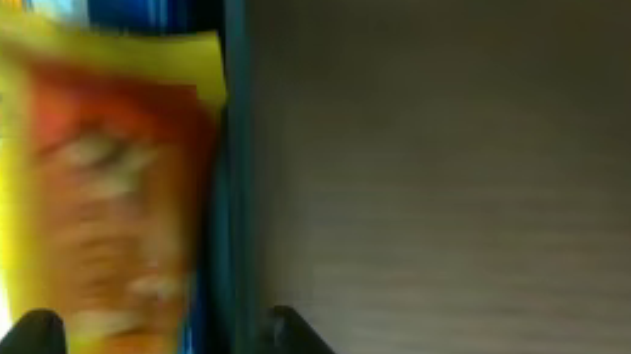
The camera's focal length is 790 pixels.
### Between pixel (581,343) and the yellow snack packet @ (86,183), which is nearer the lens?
yellow snack packet @ (86,183)

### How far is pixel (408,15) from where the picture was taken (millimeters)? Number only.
215

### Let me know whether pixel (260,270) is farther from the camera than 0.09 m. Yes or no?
Yes.

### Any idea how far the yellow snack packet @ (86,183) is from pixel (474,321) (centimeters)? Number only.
11.8

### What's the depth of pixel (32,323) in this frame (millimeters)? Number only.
89

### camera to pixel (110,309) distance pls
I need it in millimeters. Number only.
133

